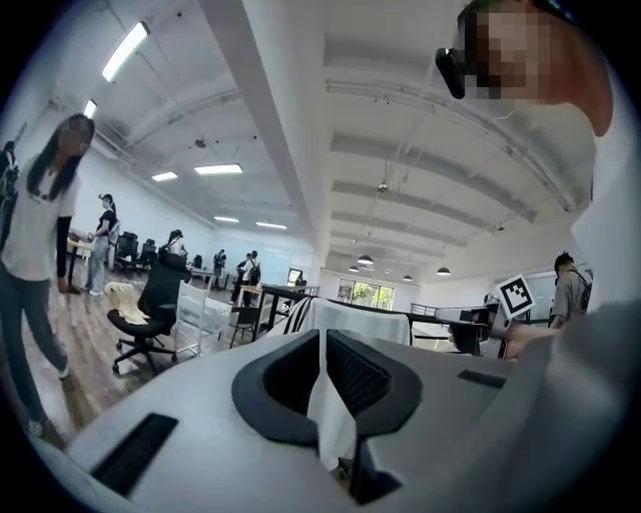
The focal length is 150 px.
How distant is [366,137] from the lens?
7.344 feet

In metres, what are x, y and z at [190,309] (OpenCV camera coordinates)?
(-1.211, 0.497, 1.094)

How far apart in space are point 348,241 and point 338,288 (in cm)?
200.4

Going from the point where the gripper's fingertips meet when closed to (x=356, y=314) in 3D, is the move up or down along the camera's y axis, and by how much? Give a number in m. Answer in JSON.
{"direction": "down", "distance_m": 0.087}

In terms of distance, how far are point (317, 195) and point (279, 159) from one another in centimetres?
153.6

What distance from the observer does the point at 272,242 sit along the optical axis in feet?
18.848

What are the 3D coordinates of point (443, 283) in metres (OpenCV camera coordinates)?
(5.111, 1.176, 5.366)

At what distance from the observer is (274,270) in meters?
5.574

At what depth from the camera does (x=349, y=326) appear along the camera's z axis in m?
0.336

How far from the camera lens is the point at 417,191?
10.859ft

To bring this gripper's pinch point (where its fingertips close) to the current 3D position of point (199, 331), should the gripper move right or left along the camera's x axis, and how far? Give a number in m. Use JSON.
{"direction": "left", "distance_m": 1.148}

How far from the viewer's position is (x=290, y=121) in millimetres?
998

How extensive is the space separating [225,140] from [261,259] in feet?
13.322

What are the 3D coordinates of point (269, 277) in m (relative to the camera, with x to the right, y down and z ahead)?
(-1.980, 0.823, 5.522)

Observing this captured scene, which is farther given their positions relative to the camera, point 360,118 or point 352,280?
point 352,280

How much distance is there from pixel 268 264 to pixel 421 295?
6378mm

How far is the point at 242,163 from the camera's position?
132.57 inches

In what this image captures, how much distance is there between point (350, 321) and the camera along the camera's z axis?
340 millimetres

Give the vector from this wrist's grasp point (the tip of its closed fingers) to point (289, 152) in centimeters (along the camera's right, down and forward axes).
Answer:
(-29.1, -95.4, 105.6)

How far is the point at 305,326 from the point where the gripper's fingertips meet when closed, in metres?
0.309

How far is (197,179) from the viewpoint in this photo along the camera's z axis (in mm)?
4062

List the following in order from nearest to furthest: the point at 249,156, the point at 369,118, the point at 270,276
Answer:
the point at 369,118 → the point at 249,156 → the point at 270,276

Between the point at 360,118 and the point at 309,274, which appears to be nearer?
the point at 360,118

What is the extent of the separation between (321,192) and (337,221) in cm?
293.0

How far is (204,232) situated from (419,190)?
795.4 cm

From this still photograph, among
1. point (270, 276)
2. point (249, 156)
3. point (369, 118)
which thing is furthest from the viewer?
point (270, 276)

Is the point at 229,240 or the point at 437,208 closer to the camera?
the point at 437,208
